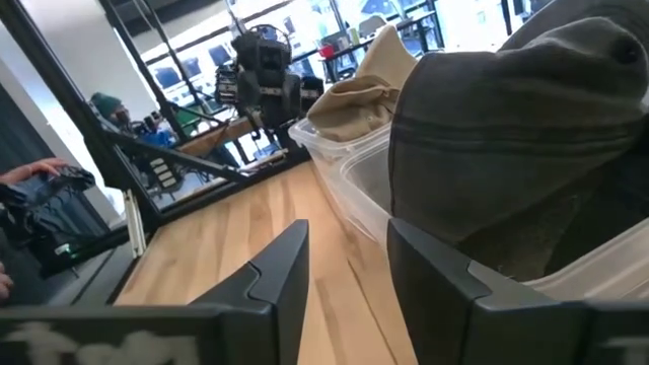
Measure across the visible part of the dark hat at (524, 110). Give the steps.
Actual size ~ 9.5 cm
Opposite edges: (425, 57), (614, 158)
Size in pixels = sqrt((614 - 425)**2 + (158 - 57)**2) = 214 px
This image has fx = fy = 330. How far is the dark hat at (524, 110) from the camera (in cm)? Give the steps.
Distance from the camera = focal length * actual size / size in pixels = 330 * 9.5 / 214 = 14.6 cm
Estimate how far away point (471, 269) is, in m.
0.071
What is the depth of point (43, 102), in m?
2.971
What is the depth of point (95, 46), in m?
3.086
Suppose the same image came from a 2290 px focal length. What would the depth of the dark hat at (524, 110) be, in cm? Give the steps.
Distance from the camera = focal length * actual size / size in pixels = 2290 * 9.5 / 214 = 101.7 cm
